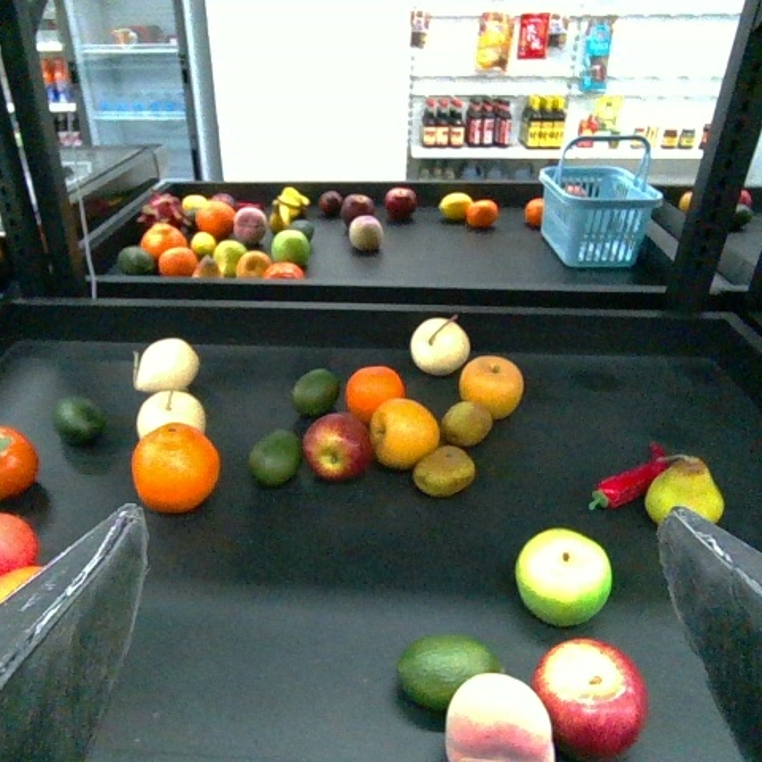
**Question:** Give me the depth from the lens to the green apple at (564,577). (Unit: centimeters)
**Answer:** Depth: 56.1 centimeters.

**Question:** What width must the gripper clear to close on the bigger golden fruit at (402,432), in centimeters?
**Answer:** Around 8.6 centimeters, I'd say.

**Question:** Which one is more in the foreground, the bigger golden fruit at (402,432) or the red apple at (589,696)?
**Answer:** It looks like the red apple is nearer.

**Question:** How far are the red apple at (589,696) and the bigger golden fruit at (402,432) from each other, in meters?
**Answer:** My estimate is 0.355 meters.

